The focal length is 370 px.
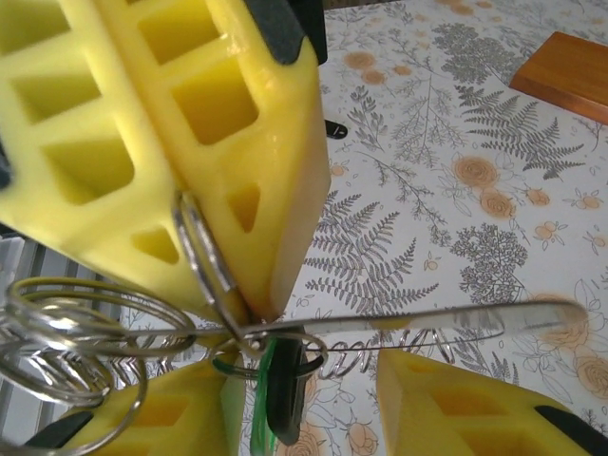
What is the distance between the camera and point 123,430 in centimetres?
5.9

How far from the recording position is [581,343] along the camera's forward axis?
0.252 m

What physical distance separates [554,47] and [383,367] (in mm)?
509

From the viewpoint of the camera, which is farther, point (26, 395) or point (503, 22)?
point (503, 22)

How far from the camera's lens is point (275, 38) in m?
0.054

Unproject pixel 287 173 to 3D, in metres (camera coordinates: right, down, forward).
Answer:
(-0.003, -0.008, 0.055)

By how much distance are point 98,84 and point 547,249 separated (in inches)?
13.12

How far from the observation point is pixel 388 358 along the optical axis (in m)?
0.084

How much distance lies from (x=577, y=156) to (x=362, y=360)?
29.5cm

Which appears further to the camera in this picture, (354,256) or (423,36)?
(423,36)

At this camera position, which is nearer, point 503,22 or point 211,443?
point 211,443

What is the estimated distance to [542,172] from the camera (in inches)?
13.56

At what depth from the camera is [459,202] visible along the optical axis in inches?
12.85

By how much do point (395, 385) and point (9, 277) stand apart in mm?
336

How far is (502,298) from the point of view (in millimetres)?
273

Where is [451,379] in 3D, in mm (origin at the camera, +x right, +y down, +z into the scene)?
(29, 30, 73)

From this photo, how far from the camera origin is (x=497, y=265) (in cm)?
28.9
